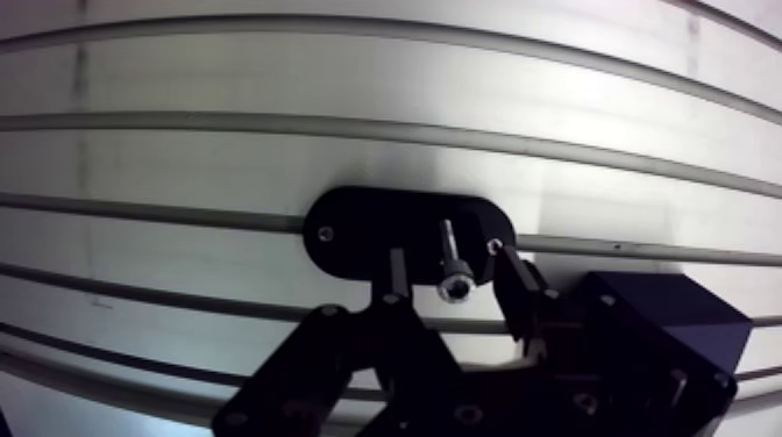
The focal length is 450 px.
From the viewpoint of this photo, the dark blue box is 17.0 cm away.
